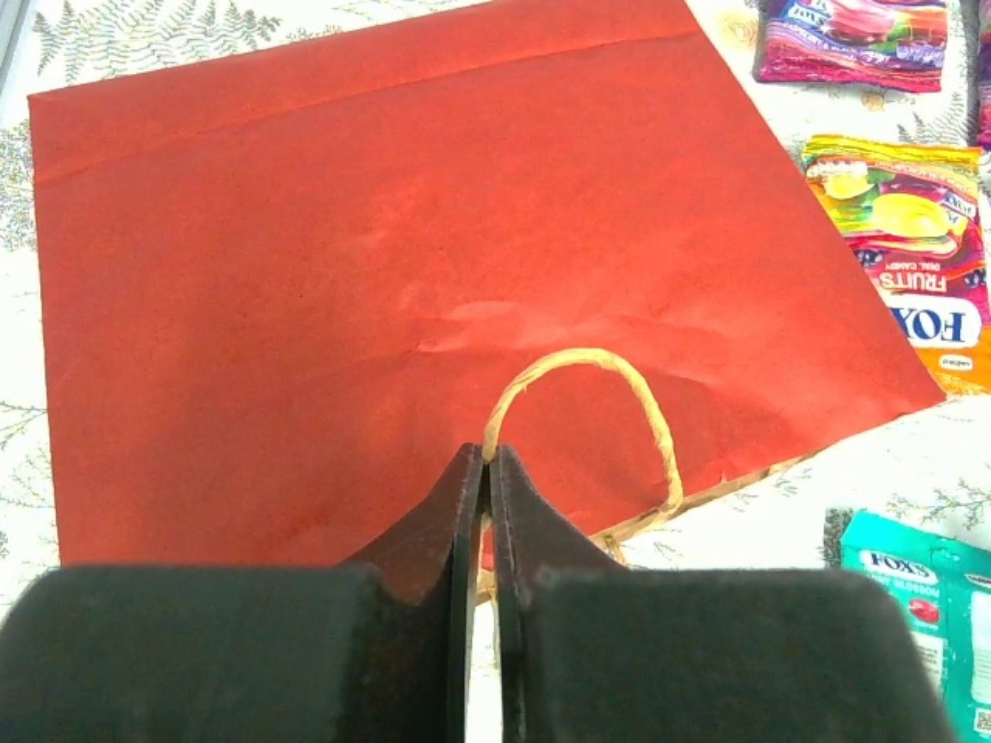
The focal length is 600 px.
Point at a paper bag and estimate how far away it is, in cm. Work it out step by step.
Pixel: (312, 246)
Edge pixels: (47, 348), (822, 209)
Span in pixels = √((822 − 47)² + (348 − 209)²) = 787 px
True span ≈ 30.9 cm
Distance = focal length × true span / span in pixels = 600 × 30.9 / 787 = 23.6 cm
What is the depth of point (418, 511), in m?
0.099
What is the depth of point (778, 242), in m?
0.247
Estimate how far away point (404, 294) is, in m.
0.228
